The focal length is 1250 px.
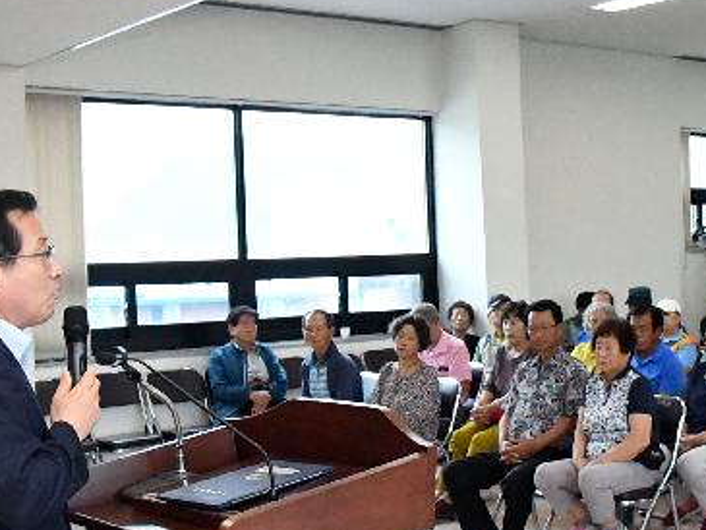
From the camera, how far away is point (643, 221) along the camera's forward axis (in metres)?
11.9

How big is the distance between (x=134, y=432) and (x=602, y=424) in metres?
3.96

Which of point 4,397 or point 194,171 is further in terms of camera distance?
point 194,171

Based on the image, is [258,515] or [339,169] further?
[339,169]

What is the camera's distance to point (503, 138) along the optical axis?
402 inches

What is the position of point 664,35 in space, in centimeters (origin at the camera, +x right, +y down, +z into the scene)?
(277, -205, 1097)

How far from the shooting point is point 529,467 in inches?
244

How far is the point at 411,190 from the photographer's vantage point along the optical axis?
10529 millimetres

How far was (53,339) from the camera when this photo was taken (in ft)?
28.5

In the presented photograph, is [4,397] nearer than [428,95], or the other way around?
[4,397]

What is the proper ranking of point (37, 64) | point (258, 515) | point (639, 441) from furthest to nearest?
1. point (37, 64)
2. point (639, 441)
3. point (258, 515)

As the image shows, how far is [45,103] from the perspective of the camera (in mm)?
8740

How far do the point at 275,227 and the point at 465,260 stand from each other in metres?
1.58

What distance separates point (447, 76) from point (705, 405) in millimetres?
4764

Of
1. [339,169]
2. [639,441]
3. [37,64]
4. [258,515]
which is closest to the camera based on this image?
[258,515]

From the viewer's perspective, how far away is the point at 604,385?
595 cm

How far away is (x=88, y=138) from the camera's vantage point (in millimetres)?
9010

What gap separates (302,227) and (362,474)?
7.55 meters

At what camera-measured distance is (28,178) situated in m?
8.34

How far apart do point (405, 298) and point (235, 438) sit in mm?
7467

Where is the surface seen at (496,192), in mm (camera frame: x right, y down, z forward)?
(1164, -590, 10124)

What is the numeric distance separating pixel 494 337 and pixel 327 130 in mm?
2307

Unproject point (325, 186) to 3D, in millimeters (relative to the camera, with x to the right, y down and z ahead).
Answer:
(-205, -624, 10095)
